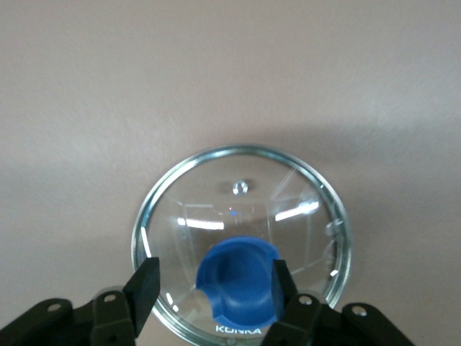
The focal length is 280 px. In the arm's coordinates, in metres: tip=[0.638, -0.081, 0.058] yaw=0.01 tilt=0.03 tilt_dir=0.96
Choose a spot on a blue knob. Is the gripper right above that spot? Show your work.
Blue knob: pixel (240, 281)
Where the gripper would land: (215, 275)
Error right in the picture ≈ 0.015 m
Error up in the picture ≈ -0.004 m
Picture right, in the arm's axes = (cos(yaw), sin(yaw)) = (cos(0.01), sin(0.01)) = (1.000, 0.010)
Picture up, in the arm's axes = (-sin(yaw), cos(yaw)) = (-0.010, 1.000)
Move = error right · picture right + error up · picture up = 0.015 · (1.000, 0.010) + (-0.004) · (-0.010, 1.000) = (0.015, -0.004) m
New position = tip + move = (0.638, -0.081) + (0.015, -0.004) = (0.653, -0.085) m
Length of the move = √(0.015² + (-0.004)²) = 0.016 m
Lined up (within 0.02 m)? 0.016 < 0.02, so yes
